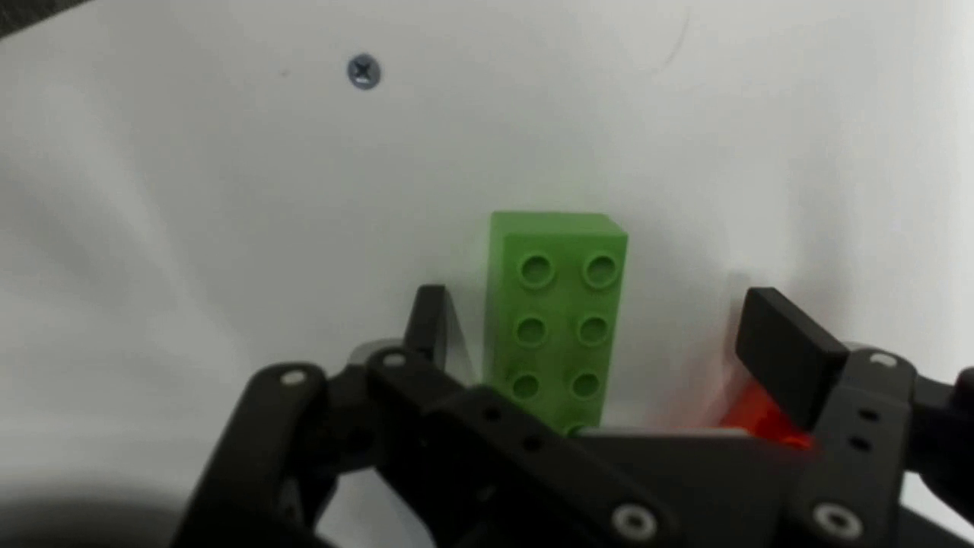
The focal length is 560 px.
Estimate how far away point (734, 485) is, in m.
0.084
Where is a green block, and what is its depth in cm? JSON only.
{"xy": [559, 320], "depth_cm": 14.7}
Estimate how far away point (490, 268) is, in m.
0.154
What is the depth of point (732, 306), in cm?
17.4
